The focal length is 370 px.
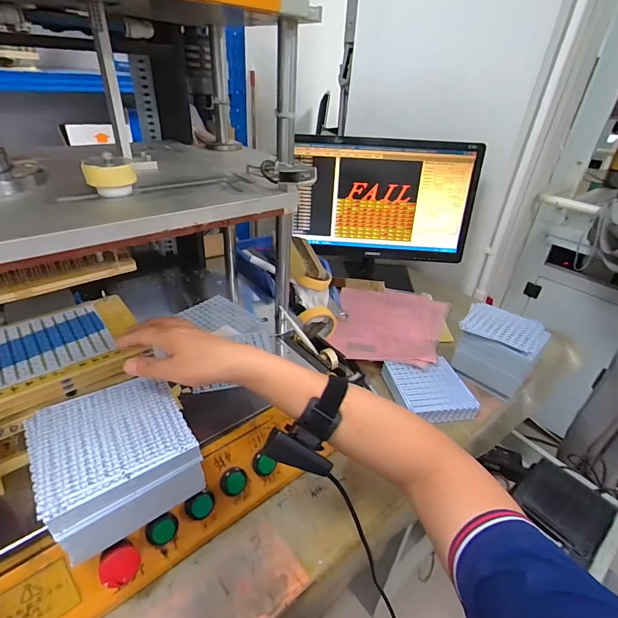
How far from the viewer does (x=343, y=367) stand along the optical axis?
608mm

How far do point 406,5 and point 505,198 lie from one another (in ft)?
1.804

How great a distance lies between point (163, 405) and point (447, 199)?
748 millimetres

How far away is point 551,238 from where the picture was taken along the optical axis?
1.160 metres

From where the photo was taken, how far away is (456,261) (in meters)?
0.890

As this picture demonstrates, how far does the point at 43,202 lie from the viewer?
36.5 cm

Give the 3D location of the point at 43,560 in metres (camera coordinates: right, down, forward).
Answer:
(-0.240, 0.227, 0.335)

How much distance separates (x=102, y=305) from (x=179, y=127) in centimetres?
37.3

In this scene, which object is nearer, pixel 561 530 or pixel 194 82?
pixel 561 530

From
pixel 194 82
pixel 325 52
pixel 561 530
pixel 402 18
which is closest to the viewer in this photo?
pixel 561 530

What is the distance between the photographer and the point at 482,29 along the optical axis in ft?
2.737

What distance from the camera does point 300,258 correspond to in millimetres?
754

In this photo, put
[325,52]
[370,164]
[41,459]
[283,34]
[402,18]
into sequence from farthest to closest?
[325,52]
[402,18]
[370,164]
[283,34]
[41,459]

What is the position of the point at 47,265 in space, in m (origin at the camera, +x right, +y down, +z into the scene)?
(-0.259, -0.043, 0.369)

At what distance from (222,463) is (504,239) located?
0.895 meters

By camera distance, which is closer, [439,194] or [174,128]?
[174,128]

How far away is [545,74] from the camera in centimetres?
74.8

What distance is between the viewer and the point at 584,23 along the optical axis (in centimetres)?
73.7

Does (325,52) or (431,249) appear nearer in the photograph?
(431,249)

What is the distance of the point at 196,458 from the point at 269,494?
0.544ft

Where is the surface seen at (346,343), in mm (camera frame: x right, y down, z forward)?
(73, 68, 734)

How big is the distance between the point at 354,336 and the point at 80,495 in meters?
0.543

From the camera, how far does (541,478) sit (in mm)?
662
